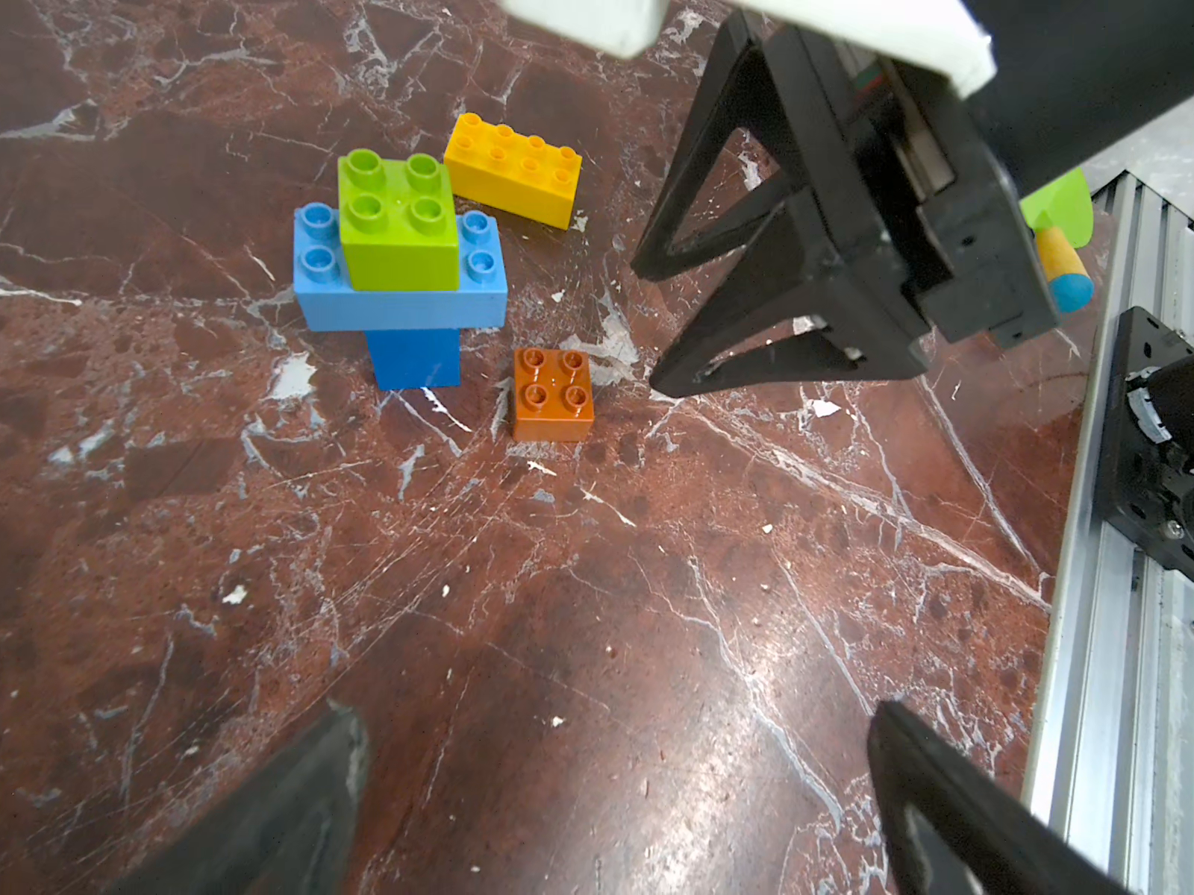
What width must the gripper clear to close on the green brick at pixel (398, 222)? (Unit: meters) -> 0.031 meters or so.
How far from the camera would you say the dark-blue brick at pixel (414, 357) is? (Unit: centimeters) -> Roughly 19.4 centimeters.
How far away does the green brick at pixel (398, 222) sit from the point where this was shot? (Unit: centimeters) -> It's roughly 14.6 centimeters from the lens.
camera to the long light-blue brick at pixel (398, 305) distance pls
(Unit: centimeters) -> 16.5 centimeters.
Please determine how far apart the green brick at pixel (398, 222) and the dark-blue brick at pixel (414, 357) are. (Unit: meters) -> That's roughly 0.057 meters.
